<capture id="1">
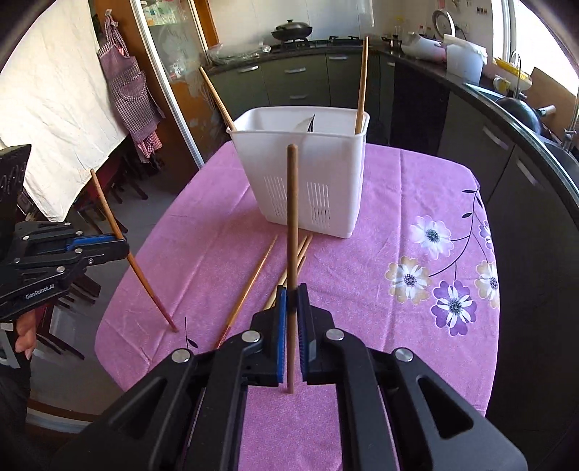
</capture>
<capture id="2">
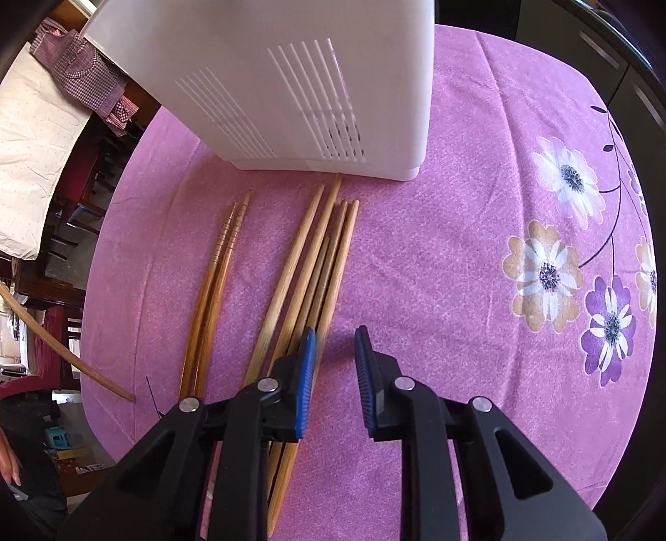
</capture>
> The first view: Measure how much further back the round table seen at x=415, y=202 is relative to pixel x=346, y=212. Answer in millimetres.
Just about 61 millimeters.
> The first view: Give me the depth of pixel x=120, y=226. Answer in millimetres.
Roughly 1477 millimeters from the viewpoint.
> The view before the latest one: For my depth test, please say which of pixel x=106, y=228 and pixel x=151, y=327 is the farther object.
It's pixel x=106, y=228.
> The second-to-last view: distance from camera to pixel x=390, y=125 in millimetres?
Roughly 1347 millimeters from the viewpoint.
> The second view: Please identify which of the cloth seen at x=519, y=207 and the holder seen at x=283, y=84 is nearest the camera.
The holder is closer to the camera.
